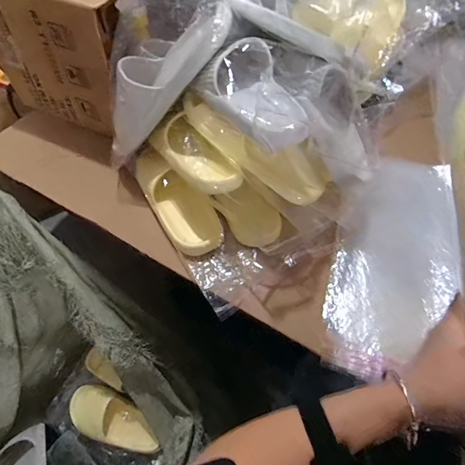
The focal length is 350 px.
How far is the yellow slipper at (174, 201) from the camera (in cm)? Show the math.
Edge pixels: (147, 147), (209, 252)
Real size across the view ≈ 19.7 cm
Size in pixels = √((209 − 147)² + (252 − 147)²) = 122 px
Distance from the camera = focal length × real size ÷ size in pixels = 350 × 19.7 ÷ 122 = 56.5 cm
